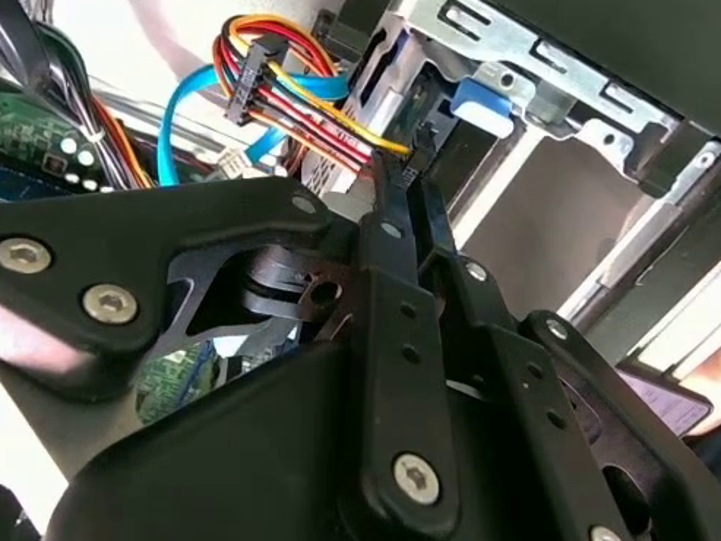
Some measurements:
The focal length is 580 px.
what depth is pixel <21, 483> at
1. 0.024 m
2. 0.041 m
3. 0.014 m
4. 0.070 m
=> 4
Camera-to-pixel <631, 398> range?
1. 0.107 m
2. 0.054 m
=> 1
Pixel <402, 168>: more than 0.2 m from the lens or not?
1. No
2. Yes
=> 1
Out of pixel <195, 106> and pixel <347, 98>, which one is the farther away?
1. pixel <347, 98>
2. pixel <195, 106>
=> 2
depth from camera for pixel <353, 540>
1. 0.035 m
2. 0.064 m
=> 2
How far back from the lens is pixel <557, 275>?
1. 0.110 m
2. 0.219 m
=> 2
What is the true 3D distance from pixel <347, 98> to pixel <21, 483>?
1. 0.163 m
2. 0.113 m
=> 1
